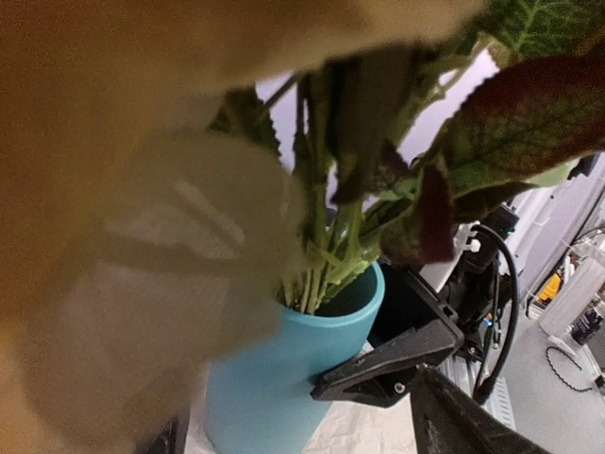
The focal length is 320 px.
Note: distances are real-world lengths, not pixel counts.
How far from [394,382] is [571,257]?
28.97 inches

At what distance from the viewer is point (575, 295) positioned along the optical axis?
1.805ft

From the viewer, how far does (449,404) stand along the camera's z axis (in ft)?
0.220

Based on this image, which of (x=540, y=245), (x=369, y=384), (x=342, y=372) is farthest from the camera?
(x=540, y=245)

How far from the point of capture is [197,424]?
23.7 centimetres

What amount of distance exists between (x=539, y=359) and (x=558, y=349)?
0.414ft

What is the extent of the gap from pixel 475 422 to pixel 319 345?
0.076m

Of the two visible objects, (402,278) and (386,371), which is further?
(402,278)

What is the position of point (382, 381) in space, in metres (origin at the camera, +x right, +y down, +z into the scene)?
(0.048, 0.091, 0.166)

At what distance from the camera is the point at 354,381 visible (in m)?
0.134

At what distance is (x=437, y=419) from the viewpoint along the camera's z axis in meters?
0.073

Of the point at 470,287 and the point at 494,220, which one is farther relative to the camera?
the point at 470,287

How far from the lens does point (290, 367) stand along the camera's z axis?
13.1 cm

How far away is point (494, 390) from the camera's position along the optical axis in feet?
1.303

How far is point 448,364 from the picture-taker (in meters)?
0.425

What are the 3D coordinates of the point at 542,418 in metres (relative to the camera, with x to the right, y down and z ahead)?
(0.400, 0.322, 0.358)

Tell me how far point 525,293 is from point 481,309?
0.570m

